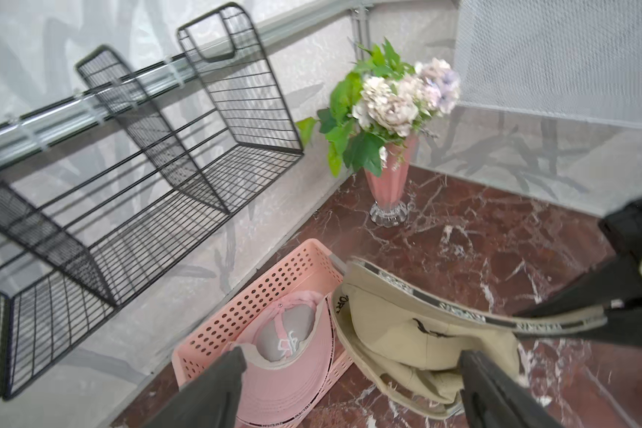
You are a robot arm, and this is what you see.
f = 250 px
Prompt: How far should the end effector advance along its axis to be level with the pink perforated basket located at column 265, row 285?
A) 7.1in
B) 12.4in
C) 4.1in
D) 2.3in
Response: B

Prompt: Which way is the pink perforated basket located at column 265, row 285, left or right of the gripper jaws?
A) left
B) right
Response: A

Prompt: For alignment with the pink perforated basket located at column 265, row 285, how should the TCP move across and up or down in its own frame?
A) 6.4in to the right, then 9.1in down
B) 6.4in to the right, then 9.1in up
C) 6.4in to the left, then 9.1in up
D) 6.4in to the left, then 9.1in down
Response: D

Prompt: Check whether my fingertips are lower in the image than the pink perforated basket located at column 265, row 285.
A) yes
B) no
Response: A

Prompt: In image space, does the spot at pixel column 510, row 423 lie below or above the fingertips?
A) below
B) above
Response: A

